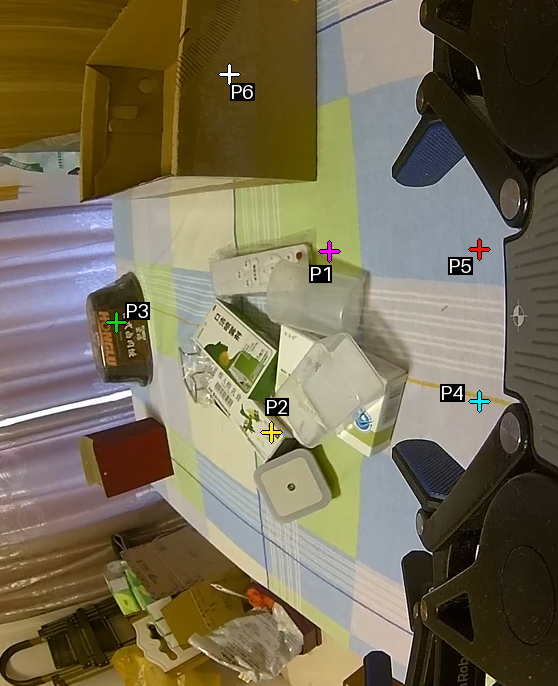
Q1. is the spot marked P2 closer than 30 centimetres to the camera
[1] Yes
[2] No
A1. [2] No

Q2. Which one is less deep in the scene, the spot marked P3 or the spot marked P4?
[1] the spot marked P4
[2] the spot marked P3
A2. [1] the spot marked P4

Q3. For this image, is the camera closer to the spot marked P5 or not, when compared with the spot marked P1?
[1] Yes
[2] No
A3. [1] Yes

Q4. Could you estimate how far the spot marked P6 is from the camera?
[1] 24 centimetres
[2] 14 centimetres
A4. [1] 24 centimetres

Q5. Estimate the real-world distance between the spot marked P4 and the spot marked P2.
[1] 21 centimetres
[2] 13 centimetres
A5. [1] 21 centimetres

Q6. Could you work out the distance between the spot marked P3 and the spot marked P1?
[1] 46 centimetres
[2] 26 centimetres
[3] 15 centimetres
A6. [1] 46 centimetres

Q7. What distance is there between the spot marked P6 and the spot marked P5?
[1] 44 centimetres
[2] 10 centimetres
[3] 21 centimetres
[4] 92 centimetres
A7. [3] 21 centimetres

